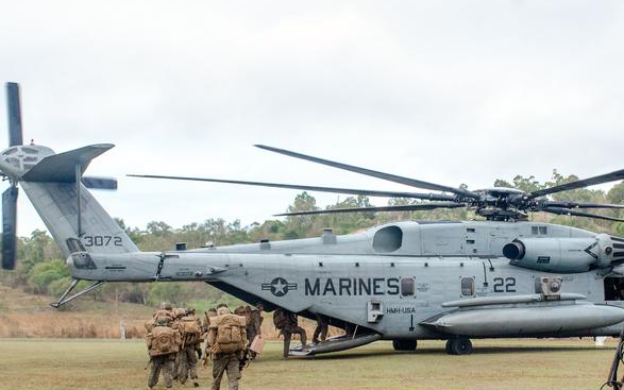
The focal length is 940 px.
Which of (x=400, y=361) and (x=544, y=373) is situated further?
(x=400, y=361)

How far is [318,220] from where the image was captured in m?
74.0

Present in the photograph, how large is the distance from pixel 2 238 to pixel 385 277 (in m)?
9.04

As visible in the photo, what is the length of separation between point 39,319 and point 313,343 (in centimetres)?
2691

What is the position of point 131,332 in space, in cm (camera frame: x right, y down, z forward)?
(-731, 557, 3838)

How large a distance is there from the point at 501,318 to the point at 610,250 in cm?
363

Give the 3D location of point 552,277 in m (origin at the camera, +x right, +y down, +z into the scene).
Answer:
(6.30, 2.17, 24.19)

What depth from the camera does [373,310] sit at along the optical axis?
23.4 metres

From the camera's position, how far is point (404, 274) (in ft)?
77.3

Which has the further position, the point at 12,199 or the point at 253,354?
the point at 12,199

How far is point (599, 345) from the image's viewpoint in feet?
96.0

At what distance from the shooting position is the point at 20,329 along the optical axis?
3969 cm

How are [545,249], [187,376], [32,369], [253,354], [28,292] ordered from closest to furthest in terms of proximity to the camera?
1. [253,354]
2. [187,376]
3. [32,369]
4. [545,249]
5. [28,292]

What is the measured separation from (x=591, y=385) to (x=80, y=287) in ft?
175

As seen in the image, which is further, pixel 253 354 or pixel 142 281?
pixel 142 281

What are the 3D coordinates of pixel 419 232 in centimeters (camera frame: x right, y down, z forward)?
(278, 96, 2418)

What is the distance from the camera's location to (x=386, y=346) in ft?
95.5

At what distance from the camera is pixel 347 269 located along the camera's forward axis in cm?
2325

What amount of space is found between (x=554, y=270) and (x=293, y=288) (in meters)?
6.90

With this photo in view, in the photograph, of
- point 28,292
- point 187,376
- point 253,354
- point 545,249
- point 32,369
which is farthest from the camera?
point 28,292

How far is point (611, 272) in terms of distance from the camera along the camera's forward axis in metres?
24.8

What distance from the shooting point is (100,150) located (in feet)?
63.8

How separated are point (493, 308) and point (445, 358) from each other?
218 cm
